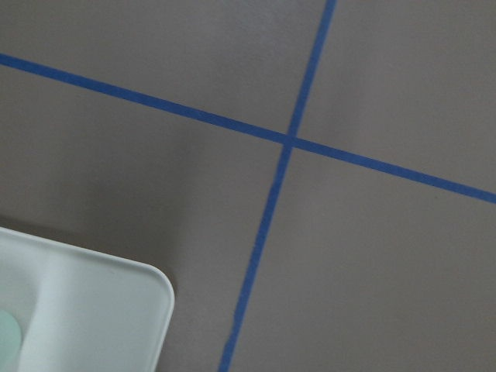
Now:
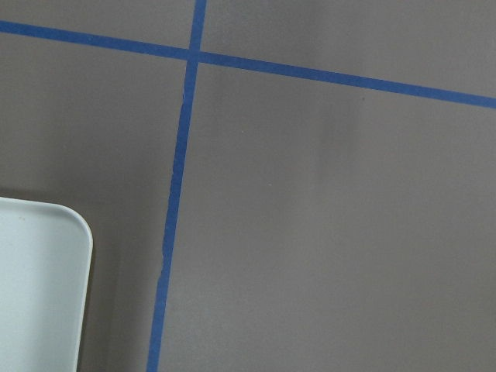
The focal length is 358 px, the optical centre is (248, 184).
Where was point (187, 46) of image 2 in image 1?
[285, 132]
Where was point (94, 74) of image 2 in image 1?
[197, 146]
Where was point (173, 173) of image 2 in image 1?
[255, 245]
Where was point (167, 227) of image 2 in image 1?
[242, 295]
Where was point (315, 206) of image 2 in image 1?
[380, 293]
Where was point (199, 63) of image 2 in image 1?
[293, 148]
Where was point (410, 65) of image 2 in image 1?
[481, 173]
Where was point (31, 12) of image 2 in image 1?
[148, 81]
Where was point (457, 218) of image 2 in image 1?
out of view
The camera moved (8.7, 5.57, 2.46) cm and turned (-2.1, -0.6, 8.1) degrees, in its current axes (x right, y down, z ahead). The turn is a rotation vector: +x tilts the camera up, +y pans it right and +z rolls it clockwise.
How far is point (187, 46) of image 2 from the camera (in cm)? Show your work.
In image 1: (285, 132)
Lens distortion: small
With the camera's turn undone = (285, 132) rotated by (2.1, 0.6, -8.1) degrees = (280, 113)
Parallax in x = 280 - 187 = 93 px
Pixels from centre = 280 - 248 = 32 px
Depth = (focal length * move right - pixels from centre * move ahead) / parallax = (358 * 8.7 - 32 * 2.46) / 93 = (3114.6 - 78.72) / 93 = 3035.88 / 93 = 32.6 cm
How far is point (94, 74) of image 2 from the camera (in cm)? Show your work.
In image 1: (197, 146)
Lens distortion: small
With the camera's turn undone = (197, 146) rotated by (2.1, 0.6, -8.1) degrees = (195, 140)
Parallax in x = 195 - 94 = 101 px
Pixels from centre = 195 - 248 = -53 px
Depth = (focal length * move right - pixels from centre * move ahead) / parallax = (358 * 8.7 - (-53) * 2.46) / 101 = (3114.6 - (-130.38)) / 101 = 3244.98 / 101 = 32.1 cm
